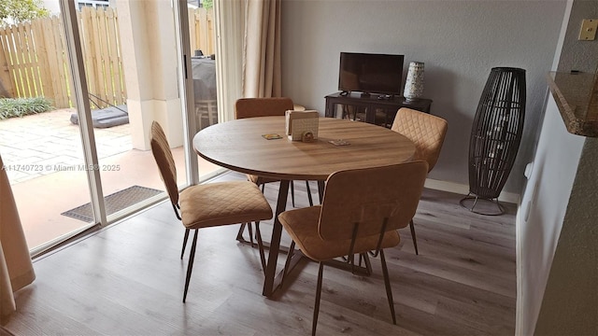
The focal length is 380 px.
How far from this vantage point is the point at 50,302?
1911 mm

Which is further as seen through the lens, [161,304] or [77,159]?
[77,159]

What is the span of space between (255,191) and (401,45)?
2.10 m

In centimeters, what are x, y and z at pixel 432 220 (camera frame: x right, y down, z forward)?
(101, 40, 291)

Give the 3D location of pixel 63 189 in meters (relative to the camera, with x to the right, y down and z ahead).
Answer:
(-1.87, 0.17, 3.04)

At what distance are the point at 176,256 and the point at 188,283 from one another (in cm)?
47

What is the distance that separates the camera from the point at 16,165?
259 cm

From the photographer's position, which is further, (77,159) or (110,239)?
(77,159)

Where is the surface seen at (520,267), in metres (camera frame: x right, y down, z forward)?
(1.29, 0.58, 2.22)

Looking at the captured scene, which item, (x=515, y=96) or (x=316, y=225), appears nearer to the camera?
(x=316, y=225)

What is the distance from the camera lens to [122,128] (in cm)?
384

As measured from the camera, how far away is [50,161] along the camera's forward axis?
2934 millimetres

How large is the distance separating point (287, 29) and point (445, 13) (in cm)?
149

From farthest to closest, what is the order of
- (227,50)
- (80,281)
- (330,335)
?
(227,50) > (80,281) > (330,335)

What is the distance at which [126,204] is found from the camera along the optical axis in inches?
119

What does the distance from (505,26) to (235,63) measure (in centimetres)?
239

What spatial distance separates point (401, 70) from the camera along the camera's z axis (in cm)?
328

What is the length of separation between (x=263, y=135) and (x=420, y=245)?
128cm

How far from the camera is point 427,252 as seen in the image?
2.46m

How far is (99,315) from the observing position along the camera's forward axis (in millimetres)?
1833

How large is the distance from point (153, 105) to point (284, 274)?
8.64 feet

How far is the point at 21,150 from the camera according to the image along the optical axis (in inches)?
101

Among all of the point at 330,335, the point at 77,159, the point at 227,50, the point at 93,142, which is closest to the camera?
the point at 330,335
